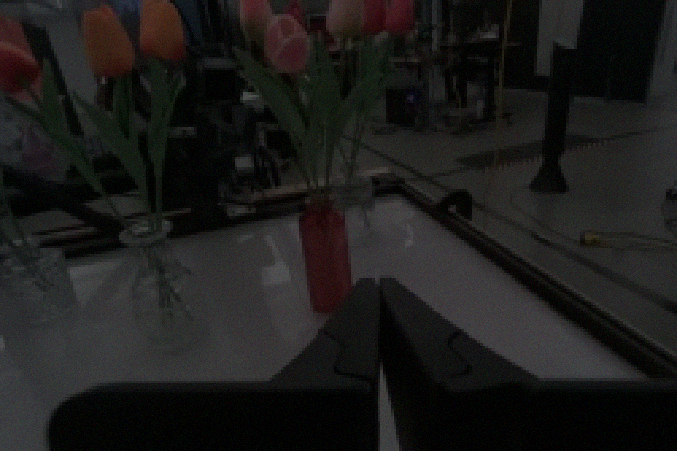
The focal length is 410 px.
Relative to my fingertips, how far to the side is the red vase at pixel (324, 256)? 29 mm to the left
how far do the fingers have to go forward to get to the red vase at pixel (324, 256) approx. 308 mm
